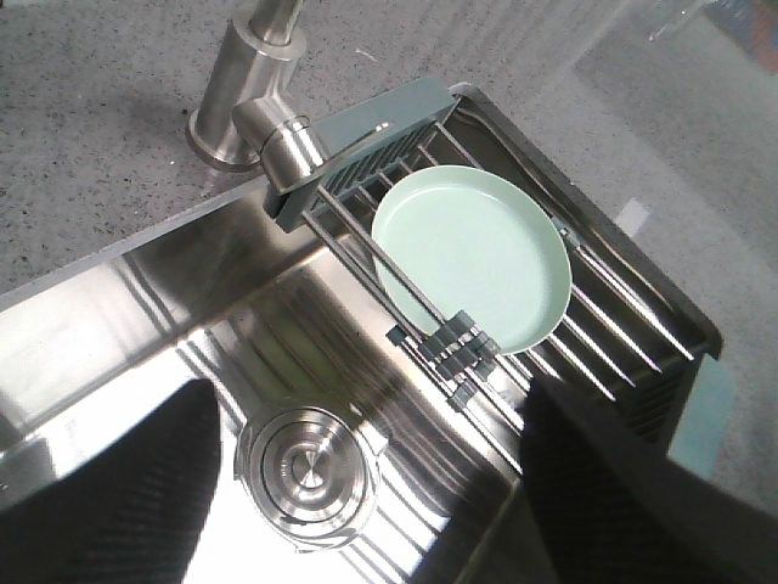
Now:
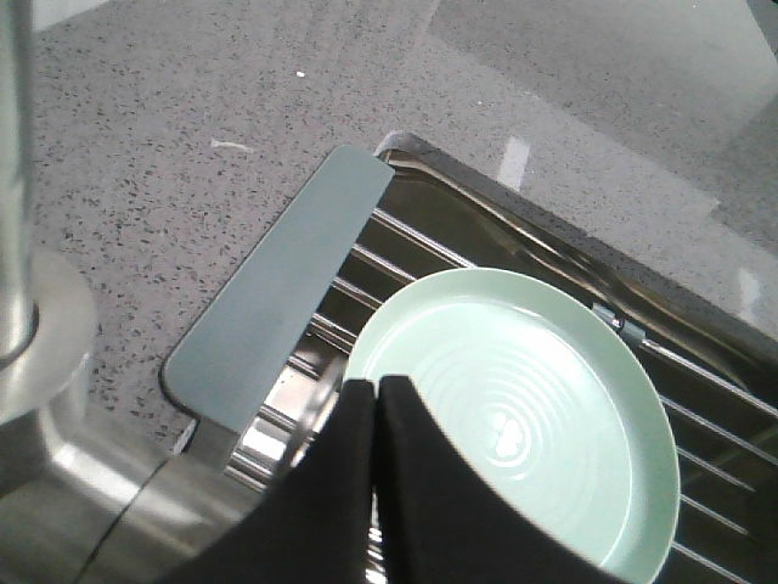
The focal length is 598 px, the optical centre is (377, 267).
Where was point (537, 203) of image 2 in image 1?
[545, 154]
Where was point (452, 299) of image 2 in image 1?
[466, 187]
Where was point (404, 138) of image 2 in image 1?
[471, 89]
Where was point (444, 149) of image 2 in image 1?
[496, 103]
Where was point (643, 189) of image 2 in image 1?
[632, 177]
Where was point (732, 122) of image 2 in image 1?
[747, 173]
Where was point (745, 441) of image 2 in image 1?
[635, 346]
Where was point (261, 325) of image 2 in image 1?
[352, 134]
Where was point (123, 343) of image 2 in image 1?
hidden
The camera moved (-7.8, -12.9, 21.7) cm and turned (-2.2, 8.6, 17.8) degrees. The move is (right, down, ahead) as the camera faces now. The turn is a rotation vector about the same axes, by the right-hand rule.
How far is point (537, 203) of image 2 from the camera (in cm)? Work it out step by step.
In image 1: (545, 154)
Lens distortion: small
Corrected for the turn = (545, 154) rotated by (2.2, -8.6, -17.8) degrees = (409, 102)
Parallax in x = 409 - 537 = -128 px
Pixels from centre = 409 - 377 = 32 px
Depth = (focal length * move right - pixels from centre * move ahead) / parallax = (598 * (-7.8) - 32 * 21.7) / (-128) = (-4664.4 - 694.4) / (-128) = -5358.8 / (-128) = 41.9 cm
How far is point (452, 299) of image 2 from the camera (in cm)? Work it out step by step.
In image 1: (466, 187)
Lens distortion: small
Corrected for the turn = (466, 187) rotated by (2.2, -8.6, -17.8) degrees = (345, 155)
Parallax in y = 155 - 299 = -144 px
Pixels from centre = 155 - 267 = -112 px
Depth = (focal length * move down - pixels from centre * move ahead) / parallax = (598 * (-12.9) - (-112) * 21.7) / (-144) = (-7714.2 - (-2430.4)) / (-144) = -5283.8 / (-144) = 36.7 cm
